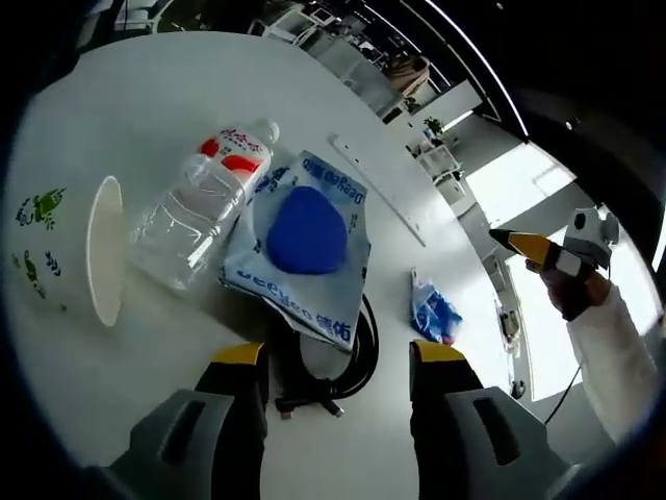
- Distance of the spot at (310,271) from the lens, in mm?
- Approximately 176 mm.
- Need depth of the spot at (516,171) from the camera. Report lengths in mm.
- Approximately 2849 mm.
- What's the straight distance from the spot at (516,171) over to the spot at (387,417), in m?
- Approximately 4.42 m.
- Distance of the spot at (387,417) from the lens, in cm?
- Approximately 18 cm.
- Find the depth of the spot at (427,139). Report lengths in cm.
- Approximately 286 cm.
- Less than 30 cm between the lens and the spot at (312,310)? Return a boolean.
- True
